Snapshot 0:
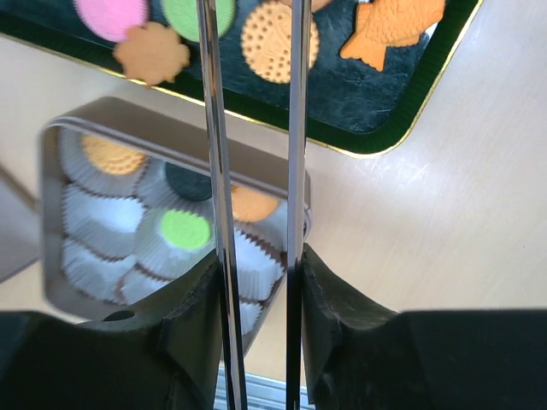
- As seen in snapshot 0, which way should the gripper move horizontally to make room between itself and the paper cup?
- Right.
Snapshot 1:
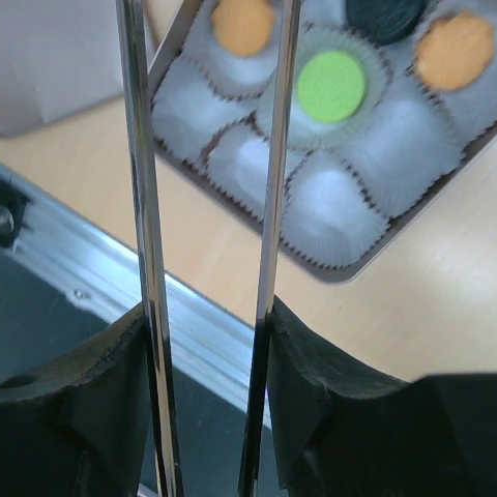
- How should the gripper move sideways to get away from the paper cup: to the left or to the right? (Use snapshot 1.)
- Left.
